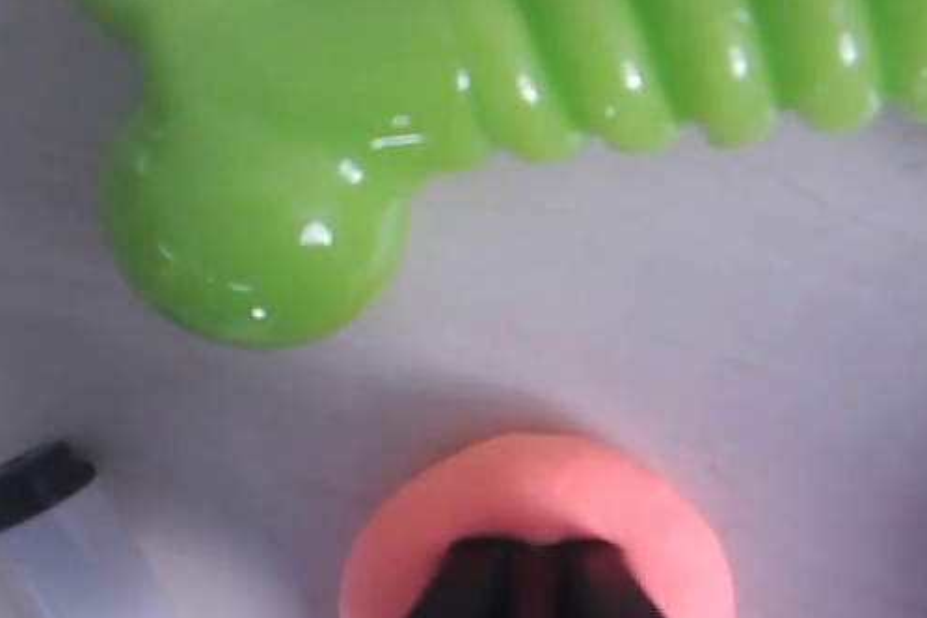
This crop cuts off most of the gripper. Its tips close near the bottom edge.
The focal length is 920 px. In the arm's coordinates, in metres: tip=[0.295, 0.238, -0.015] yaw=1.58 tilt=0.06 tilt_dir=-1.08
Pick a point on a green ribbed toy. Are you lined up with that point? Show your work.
Green ribbed toy: at (330, 71)
Where the gripper would land: (539, 601)
Offset right in the image ~ -0.021 m
Offset up in the image ~ 0.067 m
Image right, in the arm's axes = (cos(yaw), sin(yaw)) = (cos(1.58), sin(1.58)) = (-0.009, 1.000)
Image up, in the arm's axes = (-sin(yaw), cos(yaw)) = (-1.000, -0.009)
Move = offset right * image right + offset up * image up = -0.021 * (-0.009, 1.000) + 0.067 * (-1.000, -0.009) = (-0.067, -0.022) m
Goal = tip + move = (0.295, 0.238) + (-0.067, -0.022) = (0.228, 0.216) m
Length of the move = sqrt((-0.067)**2 + (-0.022)**2) = 0.071 m
Lined up (within 0.02 m)? 0.071 >= 0.02, so no
